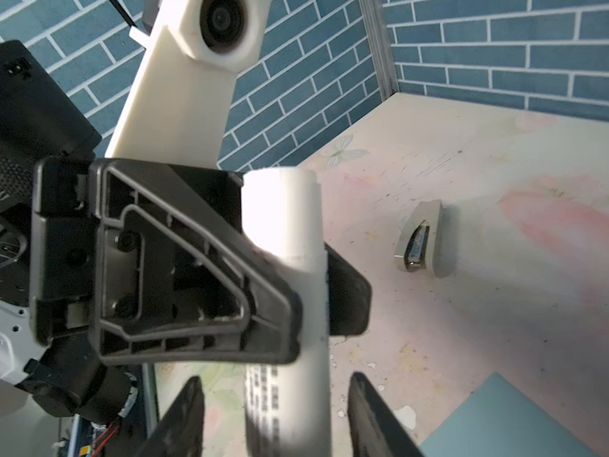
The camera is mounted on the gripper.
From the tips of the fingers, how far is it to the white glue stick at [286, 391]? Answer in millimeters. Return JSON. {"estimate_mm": 23}
